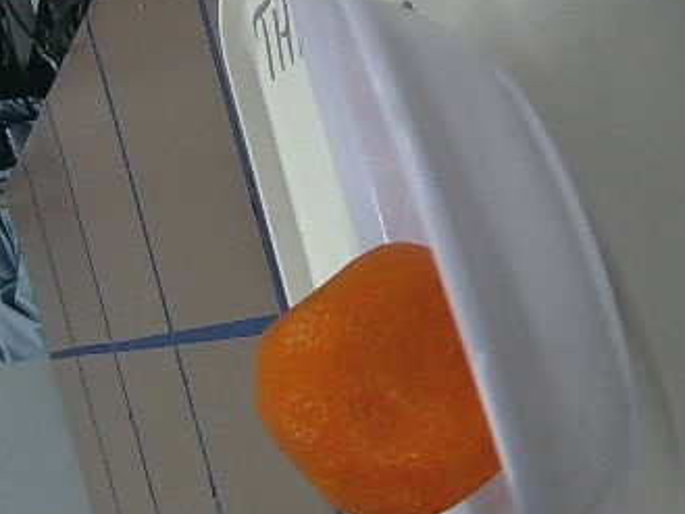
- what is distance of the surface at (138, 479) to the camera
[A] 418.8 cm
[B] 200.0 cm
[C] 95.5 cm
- C
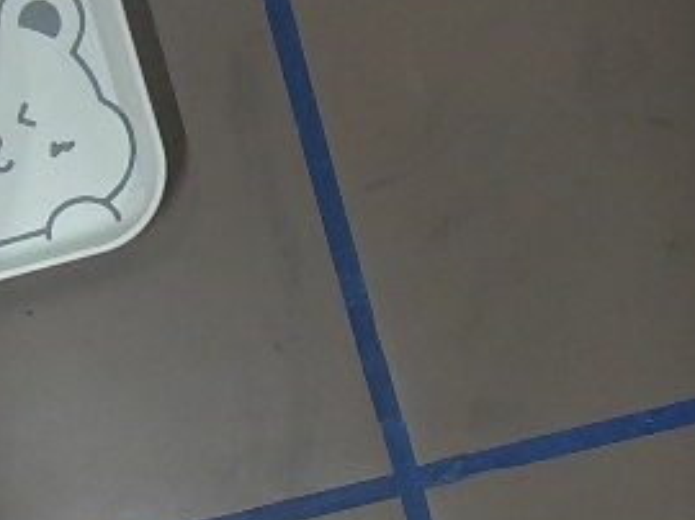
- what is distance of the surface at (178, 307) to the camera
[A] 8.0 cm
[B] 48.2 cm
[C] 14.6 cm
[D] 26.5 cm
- B
